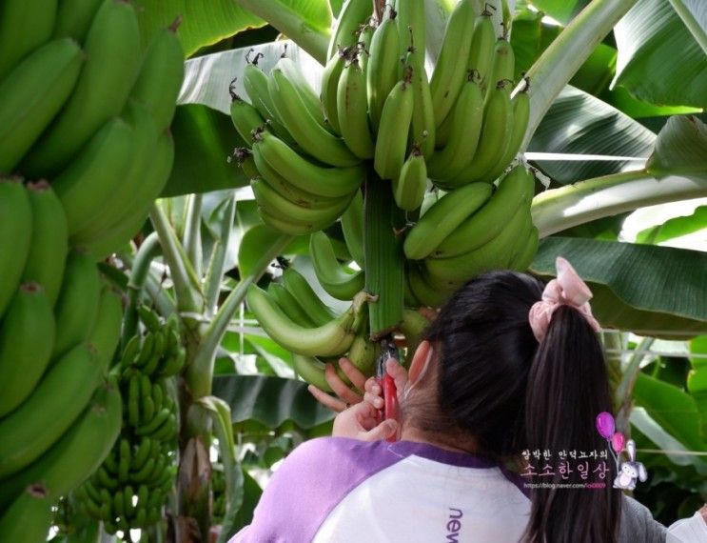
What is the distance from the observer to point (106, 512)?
9.61 feet

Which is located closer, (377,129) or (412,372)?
(412,372)

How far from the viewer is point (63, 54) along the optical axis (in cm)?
82

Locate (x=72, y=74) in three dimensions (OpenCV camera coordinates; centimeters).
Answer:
(-24, -17, 82)

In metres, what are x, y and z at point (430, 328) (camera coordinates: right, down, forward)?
(0.09, 0.06, 1.08)

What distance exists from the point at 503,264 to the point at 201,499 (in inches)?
66.7

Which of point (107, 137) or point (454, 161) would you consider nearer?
point (107, 137)

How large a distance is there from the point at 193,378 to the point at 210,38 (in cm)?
119

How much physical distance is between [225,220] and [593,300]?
1.33 m

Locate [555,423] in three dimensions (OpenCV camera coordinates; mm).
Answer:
(196, 147, 931)

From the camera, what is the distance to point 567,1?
2.66m

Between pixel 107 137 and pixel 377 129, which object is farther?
pixel 377 129

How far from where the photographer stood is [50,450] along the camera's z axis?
813mm

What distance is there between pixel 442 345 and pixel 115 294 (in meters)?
0.35

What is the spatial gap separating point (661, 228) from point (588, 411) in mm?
2626

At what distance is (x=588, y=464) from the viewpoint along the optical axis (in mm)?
941

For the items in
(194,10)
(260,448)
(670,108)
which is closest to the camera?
(194,10)

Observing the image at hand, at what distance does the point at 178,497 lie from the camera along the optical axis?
9.38 feet

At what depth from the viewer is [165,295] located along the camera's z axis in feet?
10.5

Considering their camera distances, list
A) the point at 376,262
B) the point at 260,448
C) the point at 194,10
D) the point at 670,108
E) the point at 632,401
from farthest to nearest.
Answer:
the point at 260,448, the point at 632,401, the point at 670,108, the point at 194,10, the point at 376,262

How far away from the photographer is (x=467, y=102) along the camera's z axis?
4.57 feet

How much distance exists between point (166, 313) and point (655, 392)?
105 inches

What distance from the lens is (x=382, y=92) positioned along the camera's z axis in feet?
4.58
